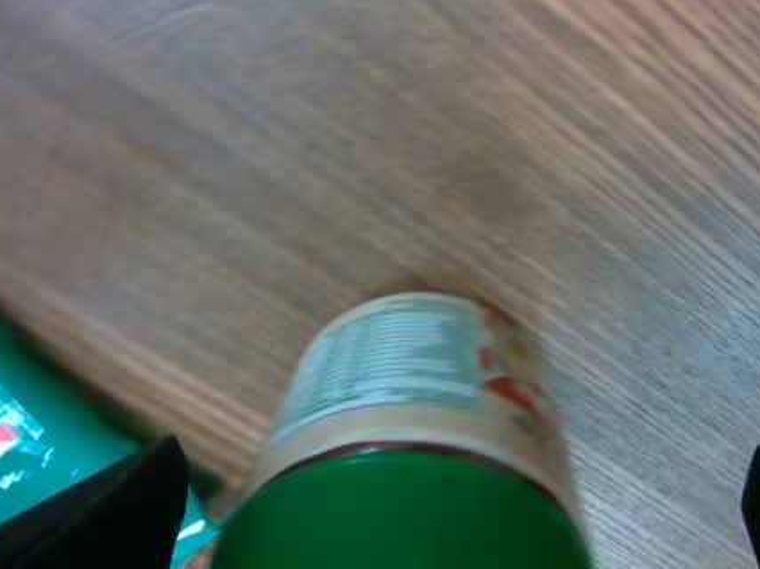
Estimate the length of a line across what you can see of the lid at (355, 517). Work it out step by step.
True span ≈ 5.2 cm
Edge pixels: (235, 517), (567, 517)
Span in pixels = 567 - 235 = 332 px
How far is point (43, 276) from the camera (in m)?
0.144
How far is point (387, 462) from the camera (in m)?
0.086
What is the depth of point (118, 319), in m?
0.148
